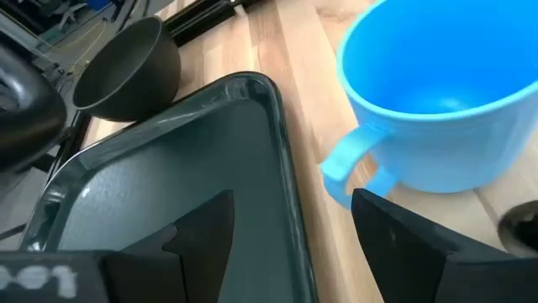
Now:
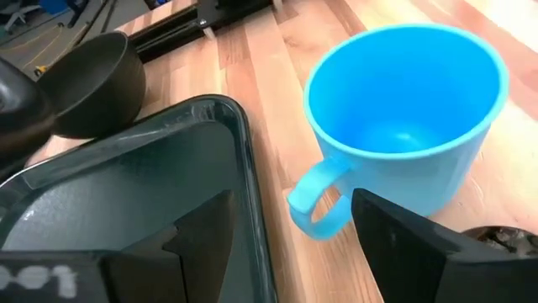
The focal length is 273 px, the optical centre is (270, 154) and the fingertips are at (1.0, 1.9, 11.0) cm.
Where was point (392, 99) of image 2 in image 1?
[436, 59]
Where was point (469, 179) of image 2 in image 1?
[531, 147]
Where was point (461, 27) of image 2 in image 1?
out of view
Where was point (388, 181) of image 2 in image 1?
[431, 146]
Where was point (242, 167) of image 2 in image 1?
[276, 146]
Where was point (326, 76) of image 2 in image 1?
[360, 39]
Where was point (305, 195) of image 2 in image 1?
[340, 162]
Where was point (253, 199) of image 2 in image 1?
[288, 178]
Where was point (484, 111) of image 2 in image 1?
out of view
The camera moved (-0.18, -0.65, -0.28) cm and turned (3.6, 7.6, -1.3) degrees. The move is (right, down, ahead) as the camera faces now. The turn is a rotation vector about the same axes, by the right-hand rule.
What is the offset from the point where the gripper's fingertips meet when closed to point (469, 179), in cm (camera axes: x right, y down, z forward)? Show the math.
Same point in image 1: (531, 147)
Lens distortion: small
Without the rotation = (531, 147) rotated by (-3.6, -7.6, 1.3) degrees = (469, 169)
Shift in y = 169 − 179 = -10 px
Pixels from centre = 169 − 154 = 15 px
Depth = (focal length × move down − pixels from centre × move ahead) / shift = (273 × (-0.65) − 15 × (-0.28)) / (-10) = (-177.45 − (-4.2)) / (-10) = -173.25 / (-10) = 17.3 cm
Right of the camera ≈ 12.8 cm
Down from the camera ≈ 1.6 cm
Offset = (right, down, depth) − fingertips = (12.8, 1.6, 17.3) − (1.0, 1.9, 11.0) = (11.8, -0.3, 6.3) cm
Would the fingertips close on that exact spot? no
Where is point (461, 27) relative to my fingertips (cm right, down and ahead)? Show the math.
Same point in image 1: out of view, so can't triangulate
Depth by eye ≈ 24.8 cm
Right of the camera ≈ 17.6 cm
Down from the camera ≈ -11.7 cm
Offset = (right, down, depth) − fingertips = (17.6, -11.7, 24.8) − (1.0, 1.9, 11.0) = (16.6, -13.6, 13.8) cm
Would the fingertips close on that exact spot? no
